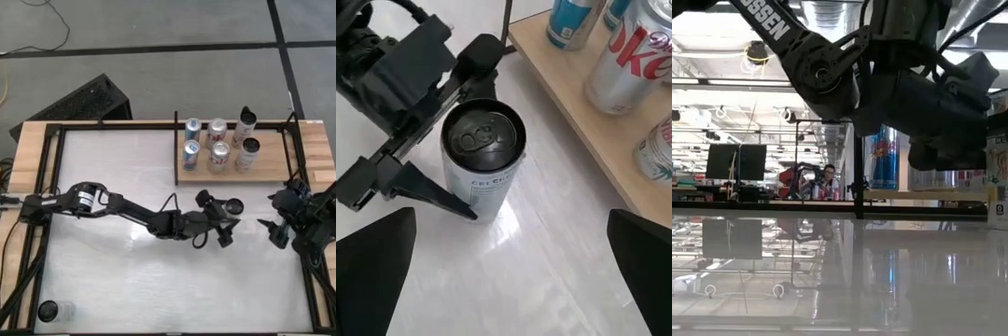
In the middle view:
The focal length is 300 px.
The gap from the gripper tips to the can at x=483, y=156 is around 8.1 centimetres.
